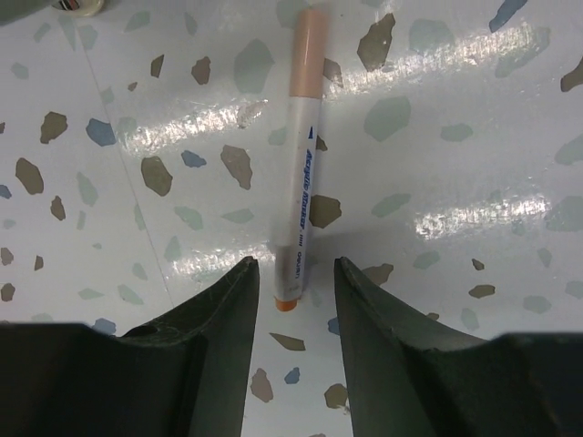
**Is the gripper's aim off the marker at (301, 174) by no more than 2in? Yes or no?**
yes

